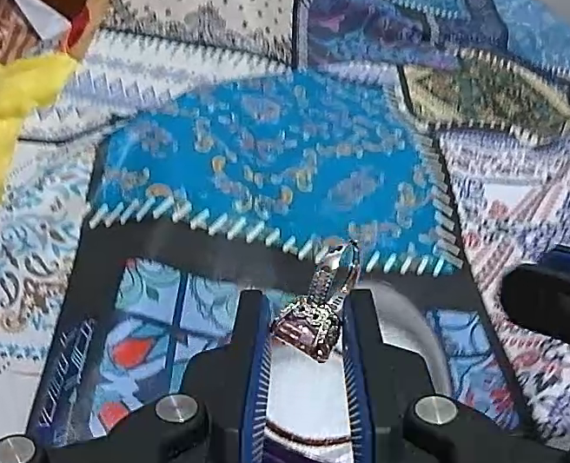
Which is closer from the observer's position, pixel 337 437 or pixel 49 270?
pixel 337 437

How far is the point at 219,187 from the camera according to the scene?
0.293 m

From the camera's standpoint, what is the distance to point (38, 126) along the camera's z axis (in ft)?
1.272

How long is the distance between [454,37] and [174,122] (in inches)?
20.59

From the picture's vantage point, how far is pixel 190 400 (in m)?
0.082

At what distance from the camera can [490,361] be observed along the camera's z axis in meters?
0.253

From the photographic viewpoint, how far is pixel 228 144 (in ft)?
1.047

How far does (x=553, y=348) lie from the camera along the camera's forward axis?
0.228 meters

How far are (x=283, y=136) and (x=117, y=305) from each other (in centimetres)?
17.1

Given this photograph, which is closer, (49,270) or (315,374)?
(315,374)

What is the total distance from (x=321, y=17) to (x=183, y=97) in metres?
0.358

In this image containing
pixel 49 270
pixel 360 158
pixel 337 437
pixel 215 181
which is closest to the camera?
pixel 337 437

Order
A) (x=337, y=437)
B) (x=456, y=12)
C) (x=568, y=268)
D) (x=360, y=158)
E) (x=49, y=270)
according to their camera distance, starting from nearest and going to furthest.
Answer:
(x=568, y=268), (x=337, y=437), (x=49, y=270), (x=360, y=158), (x=456, y=12)

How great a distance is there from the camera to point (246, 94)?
0.370 meters

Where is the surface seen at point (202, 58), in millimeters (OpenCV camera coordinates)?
(-88, -180, 537)

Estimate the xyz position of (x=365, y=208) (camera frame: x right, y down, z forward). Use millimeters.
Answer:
(49, -14, 322)

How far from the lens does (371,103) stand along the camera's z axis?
1.522ft

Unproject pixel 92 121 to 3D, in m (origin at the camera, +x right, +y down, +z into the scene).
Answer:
(-0.160, -0.088, 0.414)

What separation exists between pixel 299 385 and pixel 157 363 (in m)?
0.063

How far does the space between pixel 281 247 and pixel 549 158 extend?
0.241 meters

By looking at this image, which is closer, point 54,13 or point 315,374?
point 315,374

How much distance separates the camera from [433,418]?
0.077 meters

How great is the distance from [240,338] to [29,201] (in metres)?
0.209
